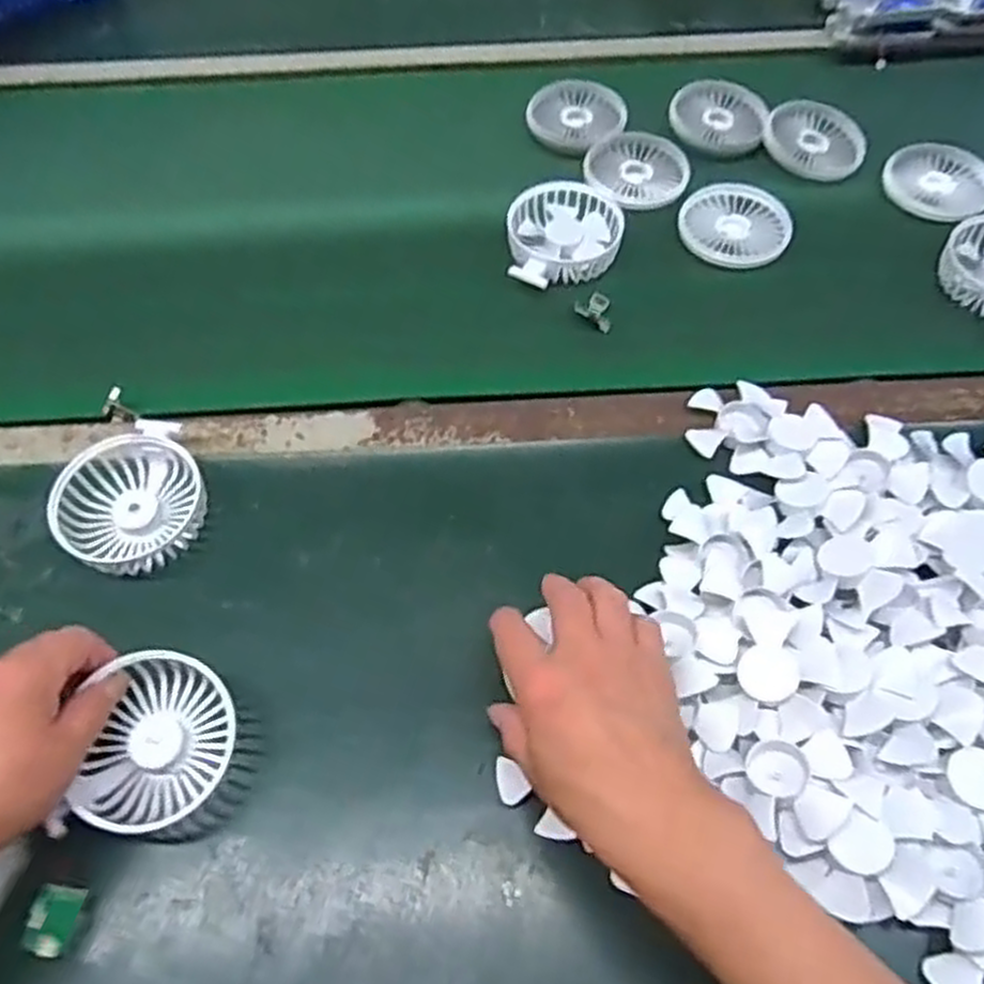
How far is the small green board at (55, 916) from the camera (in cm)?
41.0
